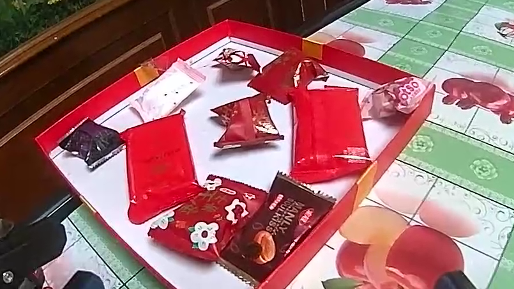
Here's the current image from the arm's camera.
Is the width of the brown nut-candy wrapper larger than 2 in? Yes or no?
No.
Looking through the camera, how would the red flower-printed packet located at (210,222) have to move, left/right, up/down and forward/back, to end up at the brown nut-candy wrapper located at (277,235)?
Right by 1.7 in; down by 0.3 in; back by 0.0 in.
